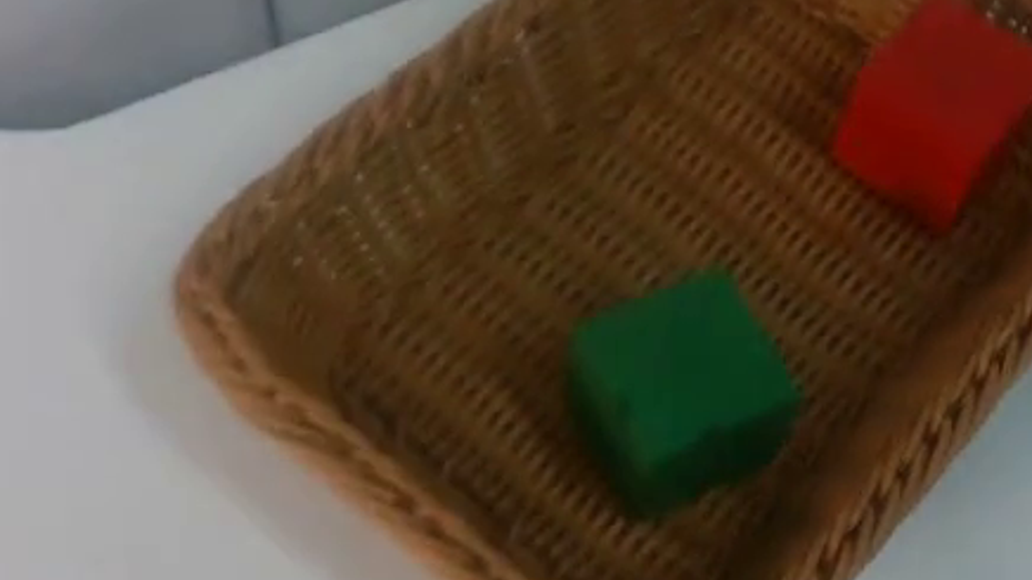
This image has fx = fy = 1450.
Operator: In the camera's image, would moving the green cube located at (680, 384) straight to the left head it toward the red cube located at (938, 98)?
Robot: No.
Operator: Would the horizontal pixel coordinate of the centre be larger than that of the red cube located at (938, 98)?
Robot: No.
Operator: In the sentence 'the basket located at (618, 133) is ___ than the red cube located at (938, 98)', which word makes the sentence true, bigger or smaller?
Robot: Bigger.
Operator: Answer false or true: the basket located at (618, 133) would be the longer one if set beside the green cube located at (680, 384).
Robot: True.
